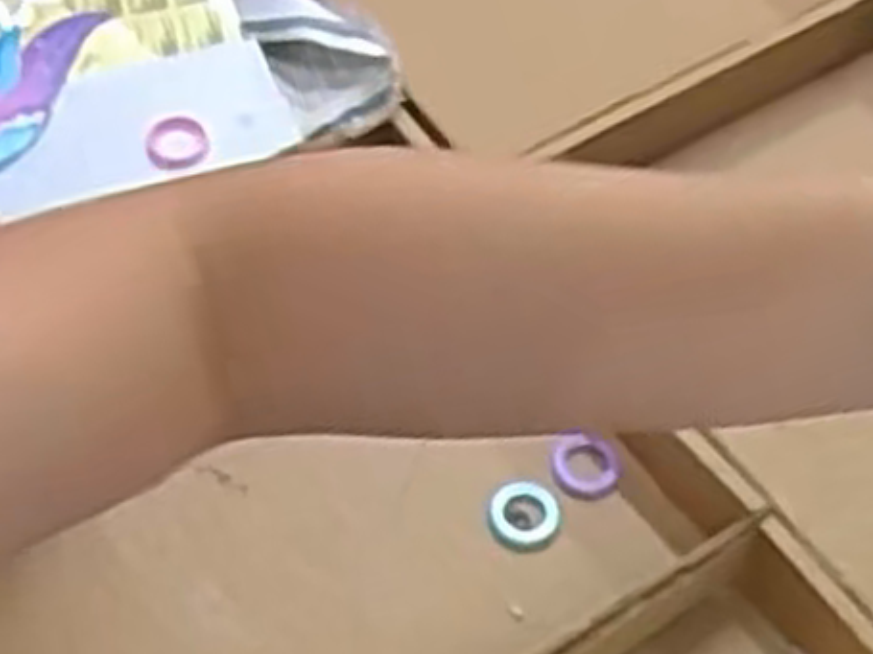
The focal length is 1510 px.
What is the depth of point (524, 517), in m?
0.81
